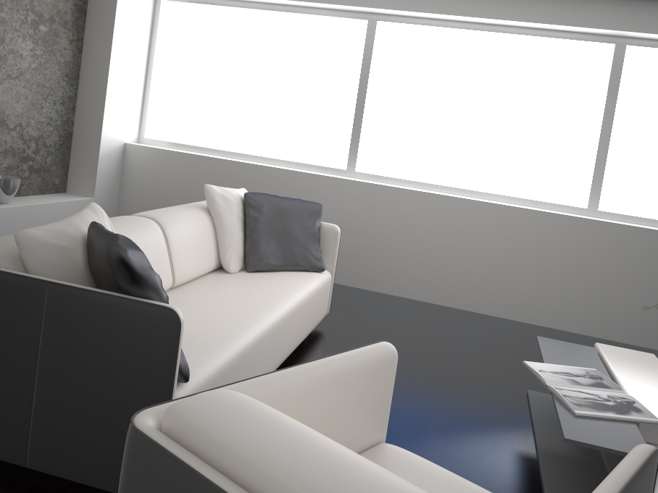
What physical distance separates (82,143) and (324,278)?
110 inches

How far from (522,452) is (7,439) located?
2.00m

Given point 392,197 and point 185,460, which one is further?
point 392,197

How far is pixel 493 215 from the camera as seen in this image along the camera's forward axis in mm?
4915

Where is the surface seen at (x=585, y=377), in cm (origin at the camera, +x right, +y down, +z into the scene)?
(113, 57, 287)

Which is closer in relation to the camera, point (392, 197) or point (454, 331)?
point (454, 331)

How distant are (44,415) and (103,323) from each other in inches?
14.6

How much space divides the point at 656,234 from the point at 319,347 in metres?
2.66

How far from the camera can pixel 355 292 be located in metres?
5.15

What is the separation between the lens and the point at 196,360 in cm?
230

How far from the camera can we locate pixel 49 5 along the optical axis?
15.8ft

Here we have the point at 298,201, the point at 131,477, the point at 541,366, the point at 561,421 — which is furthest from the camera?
the point at 298,201

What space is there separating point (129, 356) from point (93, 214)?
79cm

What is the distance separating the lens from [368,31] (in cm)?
518

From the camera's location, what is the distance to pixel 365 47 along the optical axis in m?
5.20

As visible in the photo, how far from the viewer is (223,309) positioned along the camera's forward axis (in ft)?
9.61

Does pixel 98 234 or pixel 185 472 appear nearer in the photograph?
pixel 185 472

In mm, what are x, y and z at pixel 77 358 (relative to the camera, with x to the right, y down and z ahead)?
(-773, 341, 2022)

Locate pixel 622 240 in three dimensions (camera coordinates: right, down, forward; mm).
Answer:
(2161, -44, 4685)

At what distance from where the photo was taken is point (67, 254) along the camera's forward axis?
226cm

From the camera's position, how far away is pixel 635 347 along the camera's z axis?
186 inches

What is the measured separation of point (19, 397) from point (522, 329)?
11.8ft

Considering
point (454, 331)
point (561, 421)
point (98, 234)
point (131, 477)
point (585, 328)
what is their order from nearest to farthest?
point (131, 477) < point (98, 234) < point (561, 421) < point (454, 331) < point (585, 328)
